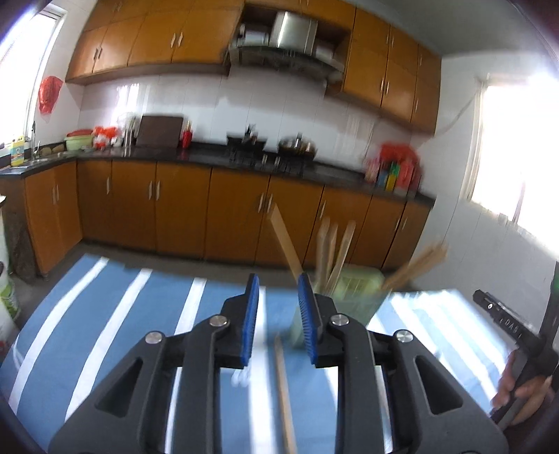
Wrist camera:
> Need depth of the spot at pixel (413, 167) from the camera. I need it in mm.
Maybe 1678 millimeters.
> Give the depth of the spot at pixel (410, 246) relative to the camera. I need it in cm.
181.1 centimeters from the camera.
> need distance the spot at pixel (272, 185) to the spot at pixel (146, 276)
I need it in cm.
Estimated: 108.2 centimeters.
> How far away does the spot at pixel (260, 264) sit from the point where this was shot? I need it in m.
The camera is 1.621 meters from the spot at pixel (260, 264).
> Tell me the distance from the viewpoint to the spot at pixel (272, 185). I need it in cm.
Depth: 138.8 centimeters.
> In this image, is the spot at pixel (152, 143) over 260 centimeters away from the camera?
no
